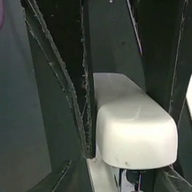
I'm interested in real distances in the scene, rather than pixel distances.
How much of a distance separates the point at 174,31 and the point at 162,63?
0.063ft

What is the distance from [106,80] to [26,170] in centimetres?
27.5

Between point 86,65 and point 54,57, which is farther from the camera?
point 54,57

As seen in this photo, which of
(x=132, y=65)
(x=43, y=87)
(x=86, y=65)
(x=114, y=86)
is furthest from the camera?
(x=43, y=87)

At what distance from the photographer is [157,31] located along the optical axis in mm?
149

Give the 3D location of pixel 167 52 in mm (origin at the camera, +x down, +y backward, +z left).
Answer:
(-17, -137, -28)

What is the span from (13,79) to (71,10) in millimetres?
349

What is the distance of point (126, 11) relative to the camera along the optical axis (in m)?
0.42

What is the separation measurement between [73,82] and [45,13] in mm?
28

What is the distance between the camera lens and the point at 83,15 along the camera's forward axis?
12.1cm

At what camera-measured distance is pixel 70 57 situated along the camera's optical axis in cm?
12.7

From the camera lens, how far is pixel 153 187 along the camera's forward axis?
13.8 cm

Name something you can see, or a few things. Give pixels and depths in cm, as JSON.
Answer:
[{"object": "stapler", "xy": [136, 132], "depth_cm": 12.1}]

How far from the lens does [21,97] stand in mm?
441

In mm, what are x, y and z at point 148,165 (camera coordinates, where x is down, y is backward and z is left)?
(25, -122, -19)

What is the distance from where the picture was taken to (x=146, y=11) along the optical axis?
0.16 m

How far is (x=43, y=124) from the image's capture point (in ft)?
1.38
